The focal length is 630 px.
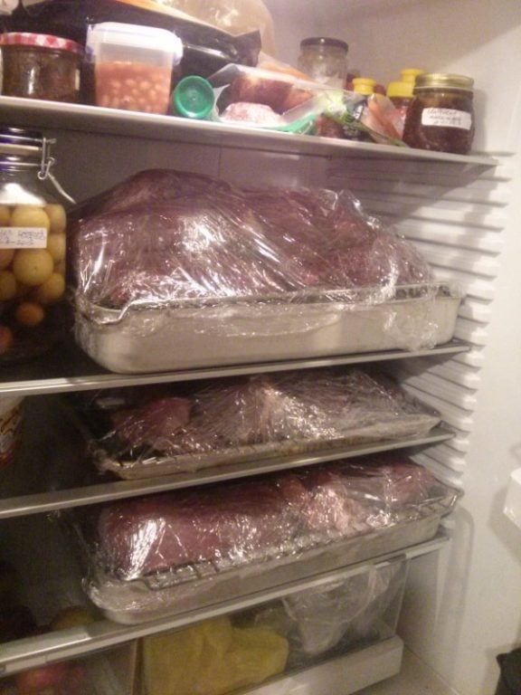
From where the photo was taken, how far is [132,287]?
86cm

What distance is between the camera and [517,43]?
41.8 inches

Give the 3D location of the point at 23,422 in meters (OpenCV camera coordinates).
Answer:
(-0.40, 0.12, 1.05)

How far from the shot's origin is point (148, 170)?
106 cm

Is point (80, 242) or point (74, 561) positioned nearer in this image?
point (80, 242)

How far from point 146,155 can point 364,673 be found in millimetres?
1126

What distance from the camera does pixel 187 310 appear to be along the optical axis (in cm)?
86

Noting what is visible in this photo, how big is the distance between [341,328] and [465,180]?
0.42 m

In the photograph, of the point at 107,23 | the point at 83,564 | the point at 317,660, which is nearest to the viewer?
the point at 107,23

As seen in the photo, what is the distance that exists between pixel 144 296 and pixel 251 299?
0.53ft

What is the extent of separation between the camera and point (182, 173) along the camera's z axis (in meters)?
1.08

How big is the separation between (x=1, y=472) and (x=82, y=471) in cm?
13

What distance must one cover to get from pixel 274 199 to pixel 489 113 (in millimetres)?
413

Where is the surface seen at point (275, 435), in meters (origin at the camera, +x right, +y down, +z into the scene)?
(0.02, 0.15, 1.05)

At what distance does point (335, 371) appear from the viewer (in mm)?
1238

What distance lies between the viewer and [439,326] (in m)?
1.14

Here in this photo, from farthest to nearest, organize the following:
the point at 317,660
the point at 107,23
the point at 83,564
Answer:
the point at 317,660
the point at 83,564
the point at 107,23

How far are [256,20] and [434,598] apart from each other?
46.7 inches

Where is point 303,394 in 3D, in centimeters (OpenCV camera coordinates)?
(8, 8, 112)

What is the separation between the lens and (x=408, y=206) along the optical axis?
1.32 m

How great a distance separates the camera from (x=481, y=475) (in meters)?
1.23

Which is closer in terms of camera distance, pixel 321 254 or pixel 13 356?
pixel 13 356

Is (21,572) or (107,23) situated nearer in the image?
(107,23)
